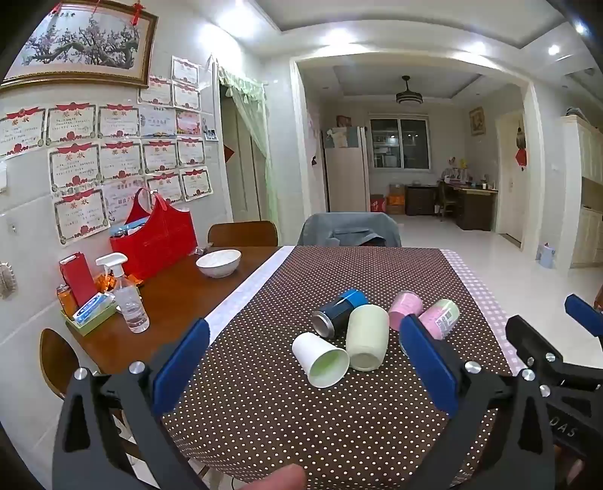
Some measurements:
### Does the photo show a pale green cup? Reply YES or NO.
YES

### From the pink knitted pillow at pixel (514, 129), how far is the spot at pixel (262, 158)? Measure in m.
Can't see any pink knitted pillow

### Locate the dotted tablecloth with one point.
(263, 395)

